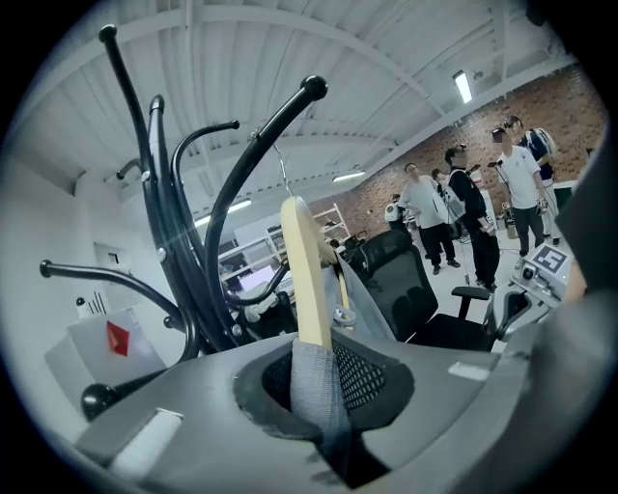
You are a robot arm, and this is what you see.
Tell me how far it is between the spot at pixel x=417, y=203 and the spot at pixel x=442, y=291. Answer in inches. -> 51.3
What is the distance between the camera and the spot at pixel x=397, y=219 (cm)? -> 268.6
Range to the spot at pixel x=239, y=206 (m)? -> 2.312
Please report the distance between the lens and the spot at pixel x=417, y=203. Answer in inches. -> 71.9
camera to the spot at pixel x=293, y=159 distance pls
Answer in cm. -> 240.1
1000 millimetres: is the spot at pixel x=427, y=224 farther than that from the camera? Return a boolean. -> true
